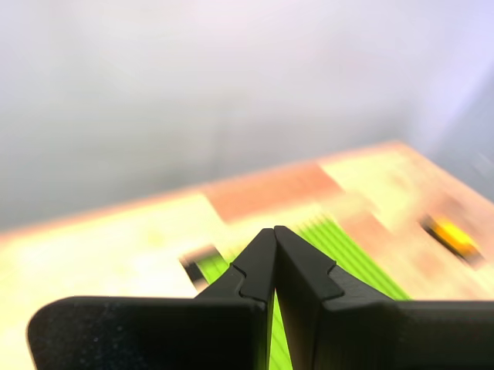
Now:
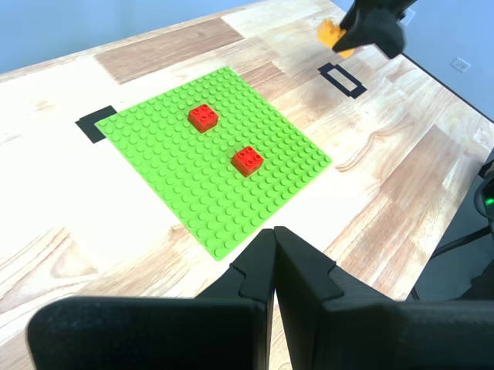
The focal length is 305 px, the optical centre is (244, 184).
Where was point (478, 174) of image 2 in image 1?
out of view
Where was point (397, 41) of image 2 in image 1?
out of view
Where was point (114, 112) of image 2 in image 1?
[216, 253]
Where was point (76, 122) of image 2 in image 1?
[179, 259]
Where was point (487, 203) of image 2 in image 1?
out of view
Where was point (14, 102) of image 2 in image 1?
[129, 231]
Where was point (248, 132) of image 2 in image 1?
hidden
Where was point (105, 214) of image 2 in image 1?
out of view
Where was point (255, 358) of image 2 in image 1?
on the gripper
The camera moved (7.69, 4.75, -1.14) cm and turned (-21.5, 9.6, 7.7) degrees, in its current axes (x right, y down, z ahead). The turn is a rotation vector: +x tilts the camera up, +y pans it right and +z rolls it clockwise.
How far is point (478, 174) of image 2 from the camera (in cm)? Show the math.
Match in image 1: out of view, so can't triangulate
Estimated depth ≈ 57.7 cm
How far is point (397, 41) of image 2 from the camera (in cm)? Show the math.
Match in image 1: out of view, so can't triangulate
Estimated depth ≈ 39.7 cm
